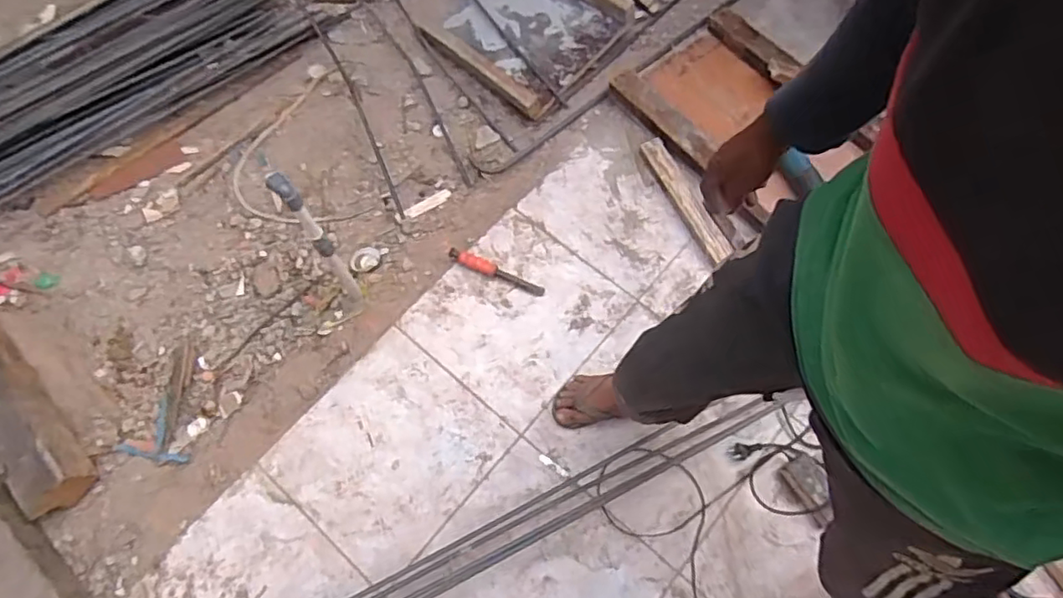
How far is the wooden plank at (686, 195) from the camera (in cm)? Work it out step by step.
Endpoints: (644, 142), (725, 259)
True span ≈ 33.6 cm
Span in pixels = √((725 − 644)² + (259 − 142)²) = 142 px
Focal length ≈ 620 px
Depth = focal length × true span ÷ span in pixels = 620 × 33.6 ÷ 142 = 146.7 cm
